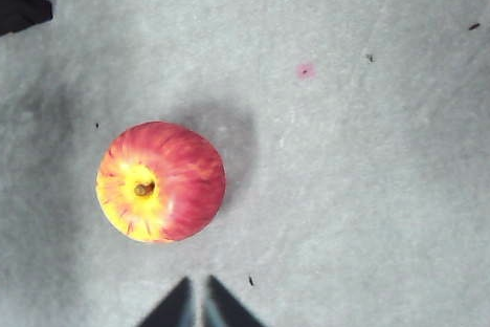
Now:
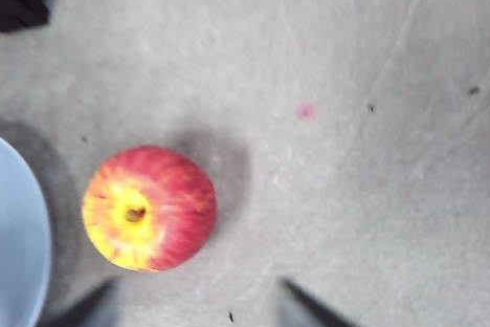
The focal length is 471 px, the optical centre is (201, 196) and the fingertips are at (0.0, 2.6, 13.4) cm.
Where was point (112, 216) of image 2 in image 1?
[123, 192]
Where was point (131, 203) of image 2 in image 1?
[139, 179]
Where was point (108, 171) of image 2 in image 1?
[115, 150]
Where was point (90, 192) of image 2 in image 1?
[101, 172]
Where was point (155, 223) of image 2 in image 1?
[163, 194]
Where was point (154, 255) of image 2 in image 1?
[166, 225]
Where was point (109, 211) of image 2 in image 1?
[119, 188]
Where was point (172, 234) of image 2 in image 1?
[180, 204]
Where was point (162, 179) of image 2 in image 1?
[165, 152]
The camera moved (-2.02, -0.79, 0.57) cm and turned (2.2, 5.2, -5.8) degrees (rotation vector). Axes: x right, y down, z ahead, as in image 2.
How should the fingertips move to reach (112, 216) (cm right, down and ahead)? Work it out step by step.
Match in image 1: (123, 192)
Lens distortion: small
Without the rotation = (123, 192) rotated by (-2.2, -5.2, 5.8) degrees = (78, 200)
Disparity in x = 78 − 112 = -34 px
Pixels from centre = 78 − 201 = -123 px
Depth = (focal length × move right − pixels from centre × move ahead) / disparity = (471 × (-2.02) − (-123) × 0.57) / (-34) = (-951.42 − (-70.11)) / (-34) = -881.31 / (-34) = 25.9 cm
Right of the camera = (x − centre x) × depth / focal length = (112 − 201) × 25.9 / 471 = -4.9 cm
Down from the camera = (y − centre y) × depth / focal length = (216 − 196) × 25.9 / 471 = 1.1 cm
From the fingertips = (right, down, depth) − fingertips = (-4.9, 1.1, 25.9) − (0.0, 2.6, 13.4) = (-4.9, -1.5, 12.5) cm
Between the fingers? no
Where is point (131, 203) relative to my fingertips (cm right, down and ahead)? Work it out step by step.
Match in image 1: (139, 179)
Lens distortion: small
Without the rotation = (139, 179) rotated by (-2.2, -5.2, 5.8) degrees = (96, 188)
Disparity in x = 96 − 131 = -35 px
Pixels from centre = 96 − 201 = -105 px
Depth = (focal length × move right − pixels from centre × move ahead) / disparity = (471 × (-2.02) − (-105) × 0.57) / (-35) = (-951.42 − (-59.85)) / (-35) = -891.57 / (-35) = 25.5 cm
Right of the camera = (x − centre x) × depth / focal length = (131 − 201) × 25.5 / 471 = -3.8 cm
Down from the camera = (y − centre y) × depth / focal length = (203 − 196) × 25.5 / 471 = 0.4 cm
From the fingertips = (right, down, depth) − fingertips = (-3.8, 0.4, 25.5) − (0.0, 2.6, 13.4) = (-3.8, -2.2, 12.1) cm
Between the fingers? no
